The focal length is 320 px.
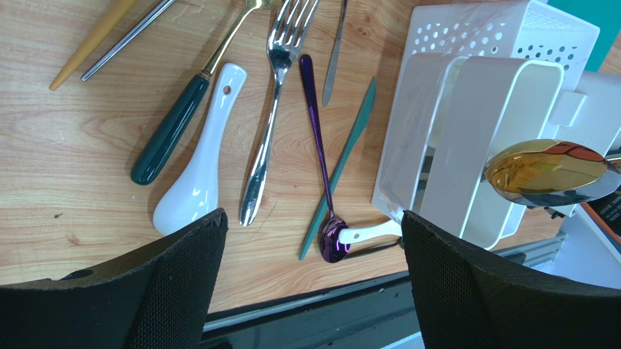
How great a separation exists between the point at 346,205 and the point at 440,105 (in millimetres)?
147

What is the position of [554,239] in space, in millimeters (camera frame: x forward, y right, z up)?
(729, 560, -145)

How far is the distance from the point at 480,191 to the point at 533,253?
0.602 metres

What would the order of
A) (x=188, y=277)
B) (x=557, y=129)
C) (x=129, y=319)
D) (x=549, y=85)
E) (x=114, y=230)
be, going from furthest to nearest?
(x=557, y=129)
(x=114, y=230)
(x=549, y=85)
(x=188, y=277)
(x=129, y=319)

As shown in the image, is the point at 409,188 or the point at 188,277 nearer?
the point at 188,277

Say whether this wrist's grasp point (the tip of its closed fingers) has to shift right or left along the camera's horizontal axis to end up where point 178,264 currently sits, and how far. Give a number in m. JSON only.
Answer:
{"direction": "left", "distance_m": 0.041}

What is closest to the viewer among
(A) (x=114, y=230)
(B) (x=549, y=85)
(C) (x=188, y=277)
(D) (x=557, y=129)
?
(C) (x=188, y=277)

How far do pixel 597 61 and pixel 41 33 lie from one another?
63.6 centimetres

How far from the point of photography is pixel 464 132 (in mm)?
198

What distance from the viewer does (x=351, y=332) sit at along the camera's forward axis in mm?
424

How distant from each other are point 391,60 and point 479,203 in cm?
14.9

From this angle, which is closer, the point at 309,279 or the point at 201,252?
the point at 201,252

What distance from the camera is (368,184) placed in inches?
13.30

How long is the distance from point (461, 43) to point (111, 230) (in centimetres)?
29.2

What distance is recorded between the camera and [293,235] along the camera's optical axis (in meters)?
0.310

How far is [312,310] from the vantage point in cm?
36.7

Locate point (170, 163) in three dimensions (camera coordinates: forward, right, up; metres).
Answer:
(0.224, -0.103, 0.010)

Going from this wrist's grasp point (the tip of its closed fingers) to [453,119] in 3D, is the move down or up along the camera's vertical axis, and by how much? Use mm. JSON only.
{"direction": "up", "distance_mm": 57}

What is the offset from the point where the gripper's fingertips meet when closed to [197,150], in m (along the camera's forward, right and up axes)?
(0.073, -0.083, 0.038)

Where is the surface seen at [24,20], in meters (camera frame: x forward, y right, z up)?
(0.160, -0.149, 0.081)

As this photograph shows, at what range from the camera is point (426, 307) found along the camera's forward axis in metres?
0.115

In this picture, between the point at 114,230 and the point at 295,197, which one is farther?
the point at 295,197

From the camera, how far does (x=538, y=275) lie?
7.8 cm

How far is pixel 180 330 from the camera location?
9.9cm

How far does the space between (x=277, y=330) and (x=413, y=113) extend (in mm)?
270

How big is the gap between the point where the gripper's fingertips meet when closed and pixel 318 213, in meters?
0.163

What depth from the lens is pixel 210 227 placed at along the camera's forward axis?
125 millimetres
